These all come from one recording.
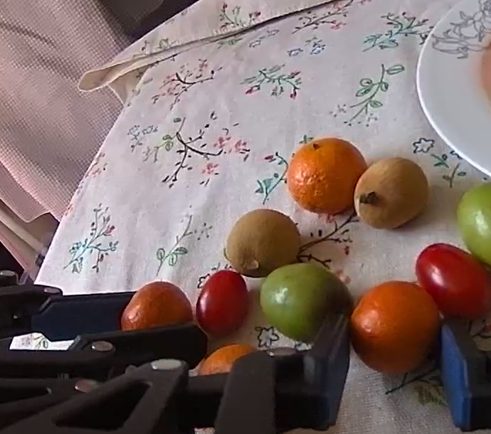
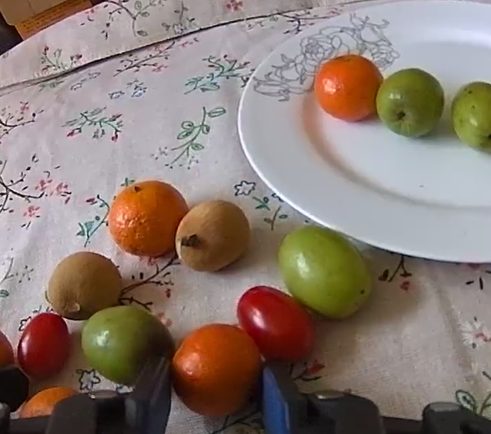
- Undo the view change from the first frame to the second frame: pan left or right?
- Left
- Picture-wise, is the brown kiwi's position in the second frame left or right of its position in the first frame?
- Left
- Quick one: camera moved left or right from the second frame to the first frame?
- Left
